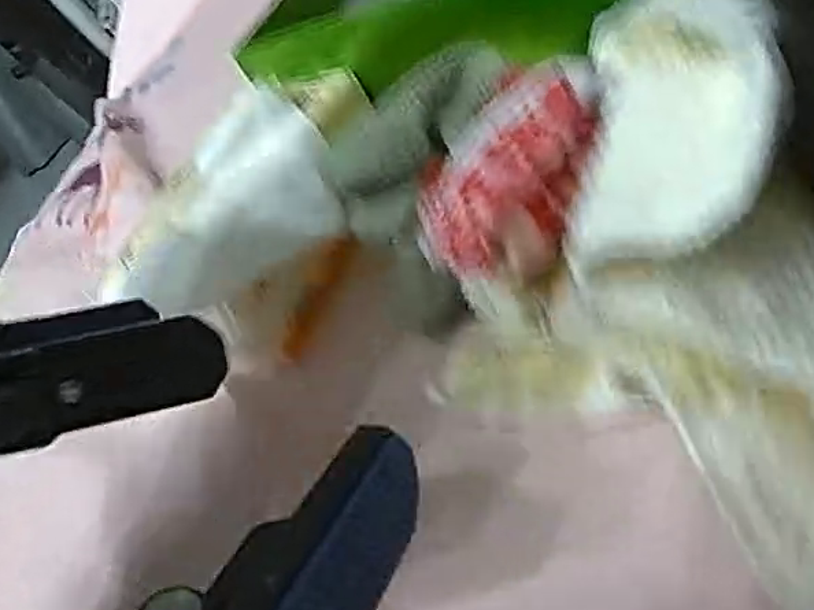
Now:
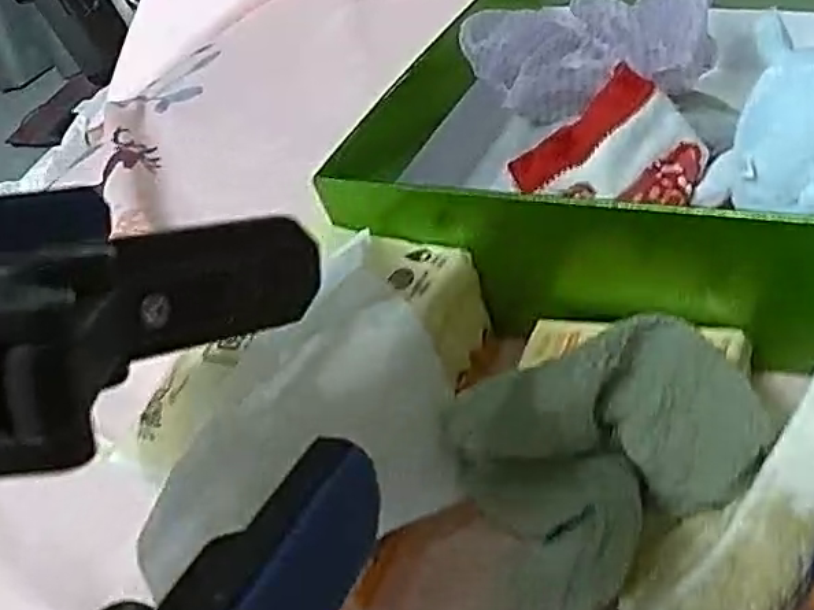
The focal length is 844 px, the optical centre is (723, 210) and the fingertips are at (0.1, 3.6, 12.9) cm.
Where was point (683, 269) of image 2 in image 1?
[506, 21]
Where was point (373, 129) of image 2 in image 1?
[283, 10]
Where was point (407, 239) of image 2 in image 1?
[304, 73]
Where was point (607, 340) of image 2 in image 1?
[427, 70]
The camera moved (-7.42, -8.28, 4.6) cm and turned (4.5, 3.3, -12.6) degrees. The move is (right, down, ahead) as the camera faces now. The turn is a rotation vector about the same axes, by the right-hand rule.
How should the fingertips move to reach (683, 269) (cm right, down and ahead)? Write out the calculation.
Match in image 1: (506, 21)
Lens distortion: small
Corrected for the turn = (506, 21) rotated by (-4.5, -3.3, 12.6) degrees = (497, 39)
Disparity in y = 39 − 269 = -230 px
Pixels from centre = 39 − 210 = -171 px
Depth = (focal length × move down − pixels from centre × move ahead) ÷ disparity = (844 × (-8.28) − (-171) × 4.6) ÷ (-230) = (-6988.32 − (-786.6)) ÷ (-230) = -6201.72 ÷ (-230) = 27.0 cm
Right of the camera = (x − centre x) × depth ÷ focal length = (683 − 723) × 27.0 ÷ 844 = -1.3 cm
Down from the camera = (y − centre y) × depth ÷ focal length = (269 − 210) × 27.0 ÷ 844 = 1.9 cm
From the fingertips = (right, down, depth) − fingertips = (-1.3, 1.9, 27.0) − (0.1, 3.6, 12.9) = (-1.4, -1.7, 14.1) cm
Would the fingertips close on that exact spot? no
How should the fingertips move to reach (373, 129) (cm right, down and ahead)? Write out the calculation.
Match in image 1: (283, 10)
Lens distortion: too large to triangulate
Depth by eye ≈ 31.1 cm
Right of the camera ≈ -13.8 cm
Down from the camera ≈ -3.2 cm
From the fingertips = (right, down, depth) − fingertips = (-13.8, -3.2, 31.1) − (0.1, 3.6, 12.9) = (-13.9, -6.8, 18.2) cm
Would the fingertips close on that exact spot? no
